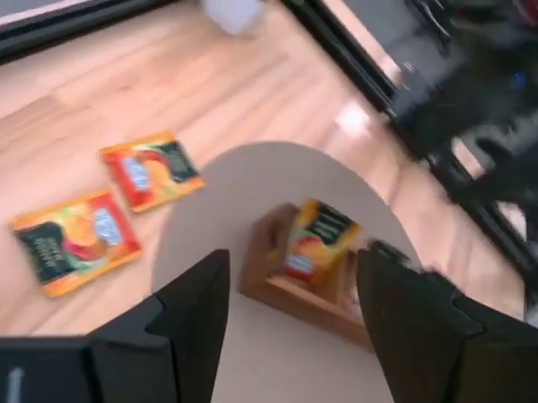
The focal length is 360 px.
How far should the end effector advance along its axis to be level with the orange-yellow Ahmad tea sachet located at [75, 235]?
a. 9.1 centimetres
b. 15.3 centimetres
b.
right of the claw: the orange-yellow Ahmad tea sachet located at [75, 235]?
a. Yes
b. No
b.
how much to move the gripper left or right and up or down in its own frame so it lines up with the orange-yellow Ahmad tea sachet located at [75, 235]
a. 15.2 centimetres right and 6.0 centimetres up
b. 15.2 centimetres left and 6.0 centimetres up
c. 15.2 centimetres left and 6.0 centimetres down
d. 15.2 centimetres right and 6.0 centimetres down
c.
